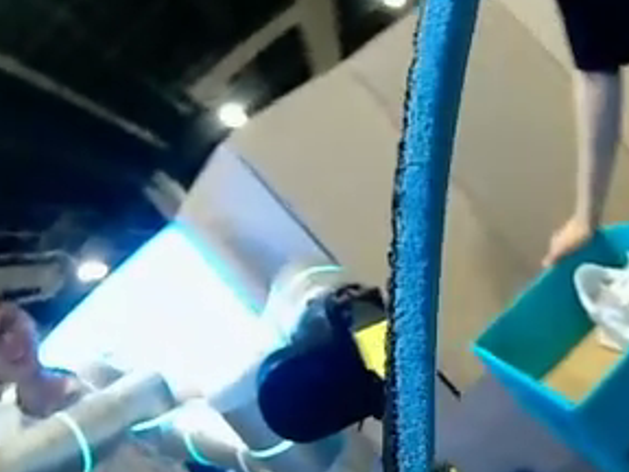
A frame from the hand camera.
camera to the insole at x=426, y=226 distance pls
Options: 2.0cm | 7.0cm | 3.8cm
7.0cm

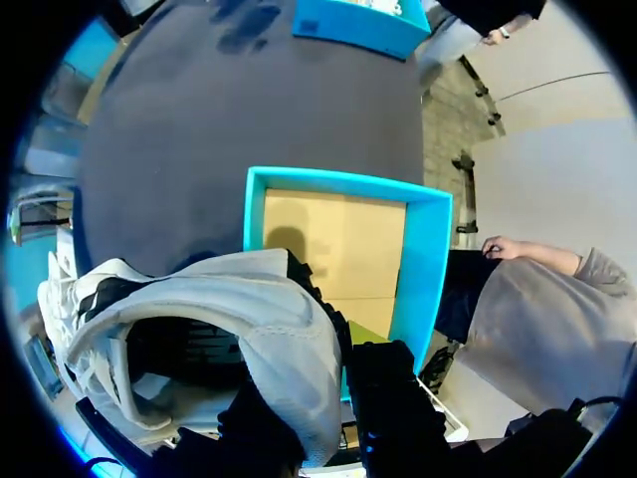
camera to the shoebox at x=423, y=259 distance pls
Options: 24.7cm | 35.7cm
35.7cm

